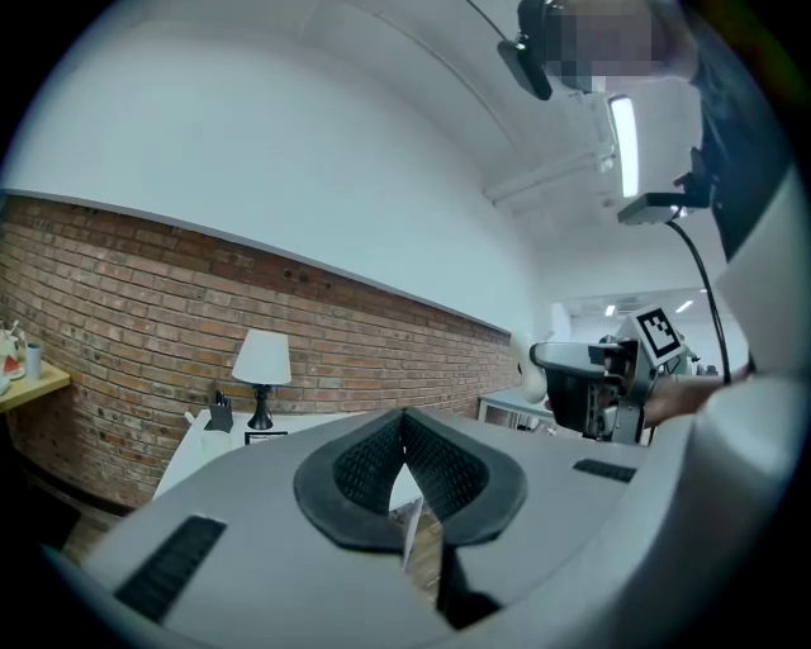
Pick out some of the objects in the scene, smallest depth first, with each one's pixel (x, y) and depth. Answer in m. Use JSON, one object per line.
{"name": "black picture frame", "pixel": [250, 436], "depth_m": 0.448}
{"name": "white table lamp", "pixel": [262, 361], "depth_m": 0.532}

